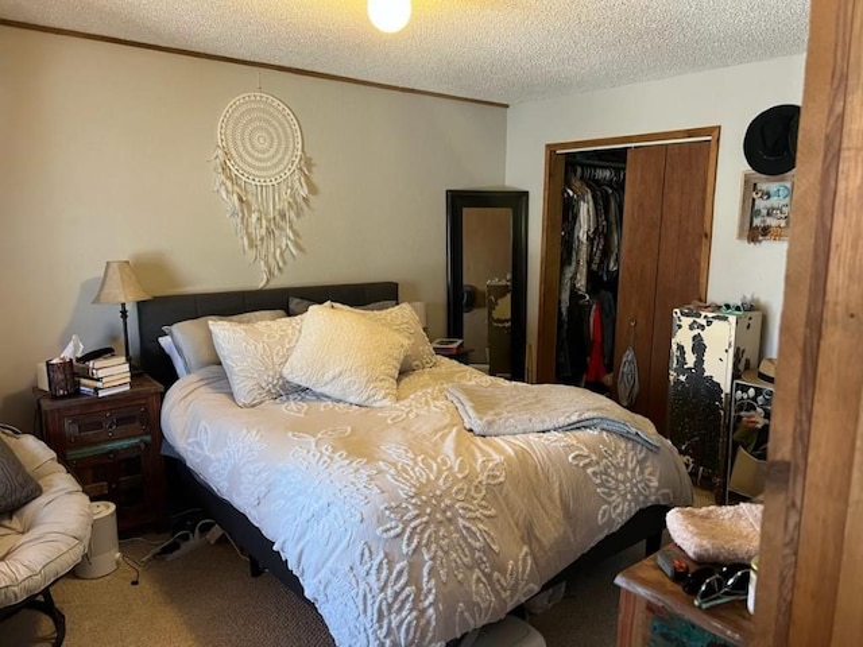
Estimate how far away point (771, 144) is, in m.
3.305
